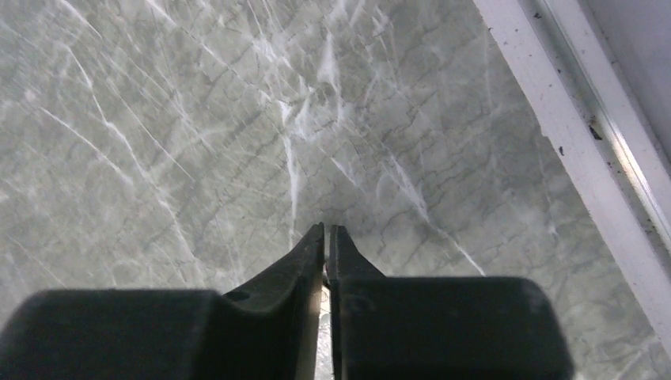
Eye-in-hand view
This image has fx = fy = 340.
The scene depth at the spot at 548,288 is 14.9cm.
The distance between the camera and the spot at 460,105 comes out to 13.9cm.
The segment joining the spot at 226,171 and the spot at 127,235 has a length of 6.4cm.
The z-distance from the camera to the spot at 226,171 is 15.8cm.
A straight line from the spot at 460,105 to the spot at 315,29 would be 6.7cm long.
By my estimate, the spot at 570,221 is 14.2cm from the camera.
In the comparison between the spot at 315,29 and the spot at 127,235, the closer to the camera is the spot at 315,29.
